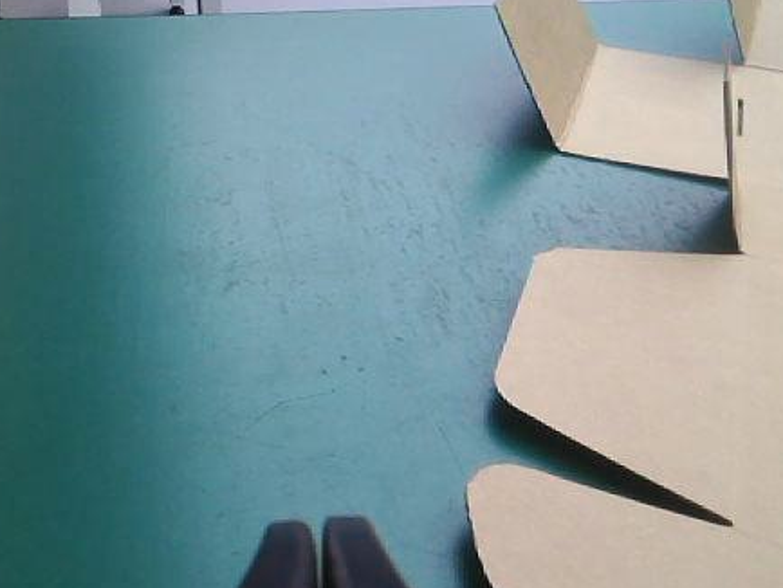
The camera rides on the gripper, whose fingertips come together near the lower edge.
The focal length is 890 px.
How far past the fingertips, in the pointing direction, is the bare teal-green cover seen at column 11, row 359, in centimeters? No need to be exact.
28cm
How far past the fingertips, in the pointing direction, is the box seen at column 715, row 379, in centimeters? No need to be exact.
27cm
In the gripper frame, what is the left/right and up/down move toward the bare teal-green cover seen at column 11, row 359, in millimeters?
136mm to the left, 77mm down
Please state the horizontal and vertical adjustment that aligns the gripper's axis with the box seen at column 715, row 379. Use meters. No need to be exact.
0.18m to the right, 0.08m down
